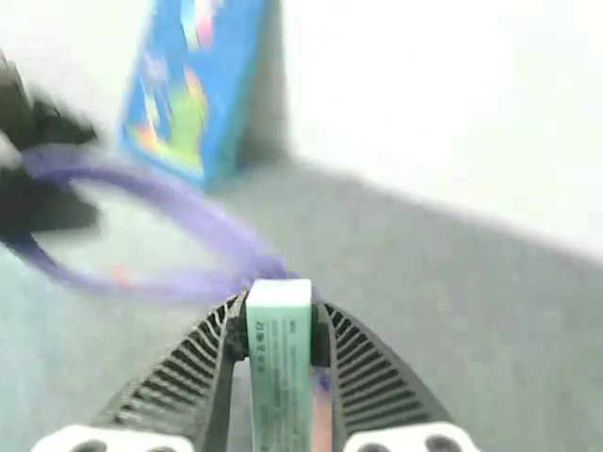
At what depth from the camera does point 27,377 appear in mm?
341

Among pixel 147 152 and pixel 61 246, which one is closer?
pixel 61 246

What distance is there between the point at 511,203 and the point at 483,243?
5.8cm

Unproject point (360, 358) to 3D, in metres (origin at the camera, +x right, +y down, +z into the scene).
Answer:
(0.011, 0.030, 0.098)

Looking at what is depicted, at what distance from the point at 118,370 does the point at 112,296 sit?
0.09m

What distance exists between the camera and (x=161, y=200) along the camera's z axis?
0.534 feet

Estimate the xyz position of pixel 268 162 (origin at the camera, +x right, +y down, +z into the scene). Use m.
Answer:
(-0.059, -0.090, 0.596)

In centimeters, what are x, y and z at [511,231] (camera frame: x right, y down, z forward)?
(21.8, 0.5, 46.4)

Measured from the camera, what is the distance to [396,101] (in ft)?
1.59

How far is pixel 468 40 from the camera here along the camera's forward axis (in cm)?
41.1

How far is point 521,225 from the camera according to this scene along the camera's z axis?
0.47m

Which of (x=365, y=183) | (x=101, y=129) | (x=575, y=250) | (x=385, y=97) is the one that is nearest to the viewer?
(x=575, y=250)

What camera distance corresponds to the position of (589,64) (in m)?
0.36

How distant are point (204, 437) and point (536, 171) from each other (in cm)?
44.6

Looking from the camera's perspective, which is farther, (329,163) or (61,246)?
(329,163)

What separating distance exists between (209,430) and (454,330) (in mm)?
322

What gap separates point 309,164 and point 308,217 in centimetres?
12.3

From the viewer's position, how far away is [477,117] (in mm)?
441

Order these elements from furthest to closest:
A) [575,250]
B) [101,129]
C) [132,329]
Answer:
[101,129]
[575,250]
[132,329]

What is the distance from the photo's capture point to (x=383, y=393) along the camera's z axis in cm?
8.8

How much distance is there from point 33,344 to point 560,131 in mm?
513

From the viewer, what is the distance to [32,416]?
1.031 feet

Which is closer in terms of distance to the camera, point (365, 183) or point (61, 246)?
point (61, 246)
